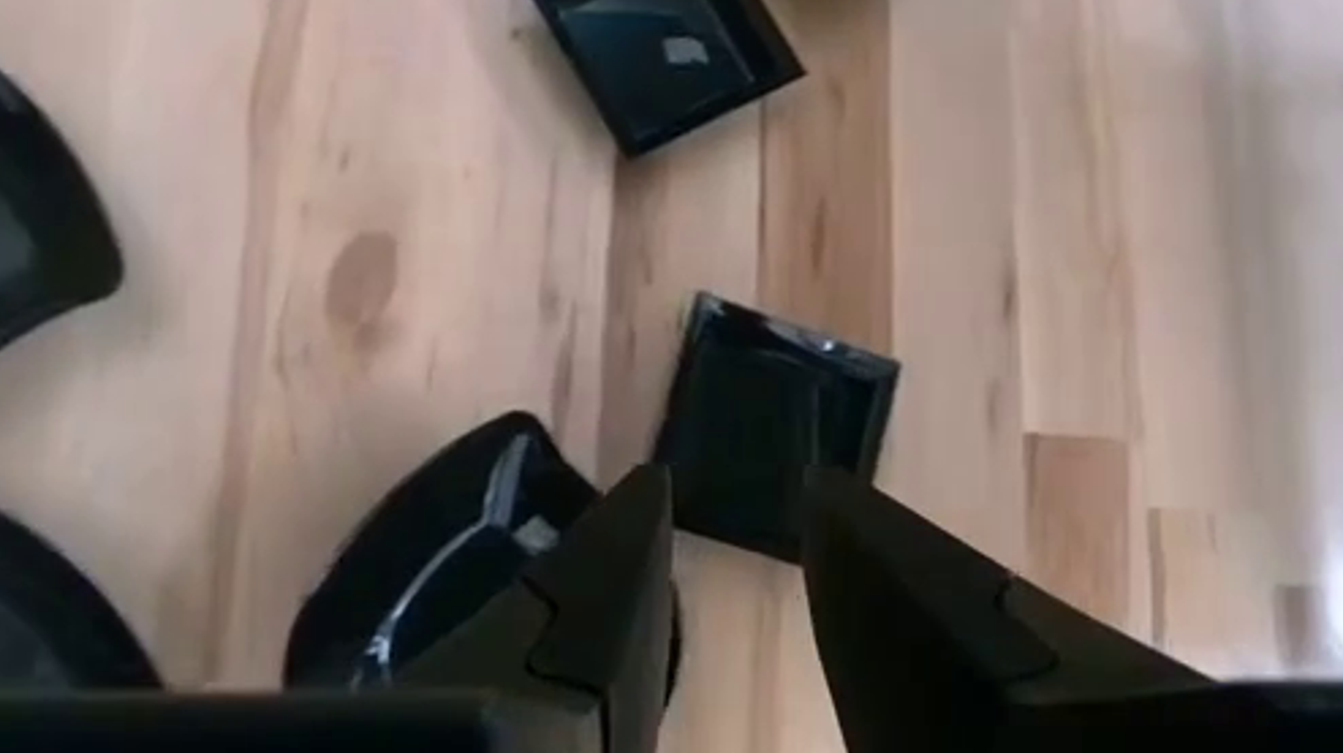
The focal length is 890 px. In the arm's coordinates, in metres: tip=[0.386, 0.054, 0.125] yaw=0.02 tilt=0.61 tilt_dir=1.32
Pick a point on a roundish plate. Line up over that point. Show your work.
Roundish plate: pixel (444, 569)
Going straight down, the gripper lands at: (612, 529)
Offset right in the picture ≈ -0.042 m
Offset up in the picture ≈ -0.010 m
Picture right, in the arm's axes = (cos(yaw), sin(yaw)) = (cos(0.02), sin(0.02)) = (1.000, 0.020)
Picture up, in the arm's axes = (-sin(yaw), cos(yaw)) = (-0.020, 1.000)
Move = offset right × picture right + offset up × picture up = -0.042 × (1.000, 0.020) + (-0.010) × (-0.020, 1.000) = (-0.042, -0.011) m
Goal = tip + move = (0.386, 0.054) + (-0.042, -0.011) = (0.344, 0.043) m
Distance to move = √((-0.042)² + (-0.011)²) = 0.043 m
Lined up to begin with (within 0.02 m)? 0.043 ≥ 0.02, so no
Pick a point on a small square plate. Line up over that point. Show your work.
Small square plate: pixel (778, 422)
Going straight down, the gripper lands at: (612, 529)
Offset right in the picture ≈ 0.044 m
Offset up in the picture ≈ 0.028 m
Picture right, in the arm's axes = (cos(yaw), sin(yaw)) = (cos(0.02), sin(0.02)) = (1.000, 0.020)
Picture up, in the arm's axes = (-sin(yaw), cos(yaw)) = (-0.020, 1.000)
Move = offset right × picture right + offset up × picture up = 0.044 × (1.000, 0.020) + 0.028 × (-0.020, 1.000) = (0.043, 0.029) m
Goal = tip + move = (0.386, 0.054) + (0.043, 0.029) = (0.429, 0.083) m
Distance to move = √(0.043² + 0.029²) = 0.052 m
Lined up to begin with (within 0.02 m)? 0.052 ≥ 0.02, so no
